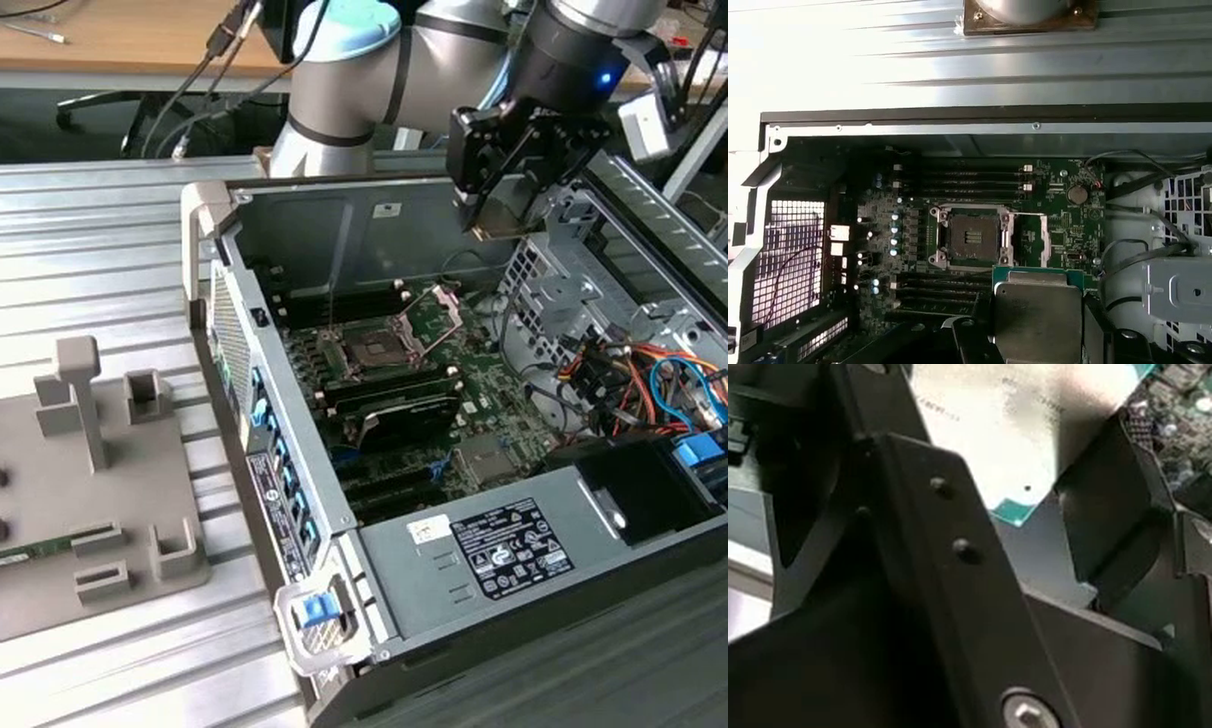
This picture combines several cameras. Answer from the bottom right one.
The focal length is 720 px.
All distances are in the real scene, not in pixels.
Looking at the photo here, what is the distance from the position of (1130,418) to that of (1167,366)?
0.654 ft

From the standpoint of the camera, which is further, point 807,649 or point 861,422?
point 861,422

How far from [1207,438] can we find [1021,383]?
247mm

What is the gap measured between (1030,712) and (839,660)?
2.0 cm

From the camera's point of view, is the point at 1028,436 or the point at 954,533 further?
the point at 1028,436

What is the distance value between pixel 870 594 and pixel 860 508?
16 mm

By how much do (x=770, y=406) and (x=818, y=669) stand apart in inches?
2.04

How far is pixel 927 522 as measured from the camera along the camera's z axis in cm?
8.4

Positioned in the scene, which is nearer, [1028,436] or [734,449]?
[734,449]

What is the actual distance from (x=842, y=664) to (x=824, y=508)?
0.119 ft

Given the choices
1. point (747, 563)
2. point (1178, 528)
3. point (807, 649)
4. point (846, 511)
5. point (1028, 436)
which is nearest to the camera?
point (807, 649)

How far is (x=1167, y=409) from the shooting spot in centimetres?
35.5

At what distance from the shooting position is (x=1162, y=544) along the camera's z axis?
0.13 metres

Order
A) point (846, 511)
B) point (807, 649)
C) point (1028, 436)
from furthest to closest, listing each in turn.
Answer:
point (1028, 436) → point (846, 511) → point (807, 649)

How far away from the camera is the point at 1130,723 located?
0.09 m

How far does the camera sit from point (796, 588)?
0.11m

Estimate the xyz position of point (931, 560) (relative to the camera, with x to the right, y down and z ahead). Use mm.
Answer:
(-4, 2, 80)

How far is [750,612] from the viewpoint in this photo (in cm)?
45.4

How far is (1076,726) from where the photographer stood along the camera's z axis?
7.1cm

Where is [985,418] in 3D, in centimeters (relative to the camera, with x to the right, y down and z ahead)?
(0.3, -2.7, 15.1)

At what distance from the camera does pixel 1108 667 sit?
0.09 metres

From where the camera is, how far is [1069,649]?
0.301 ft

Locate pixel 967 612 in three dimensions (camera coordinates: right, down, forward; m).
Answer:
(0.000, 0.007, 0.076)
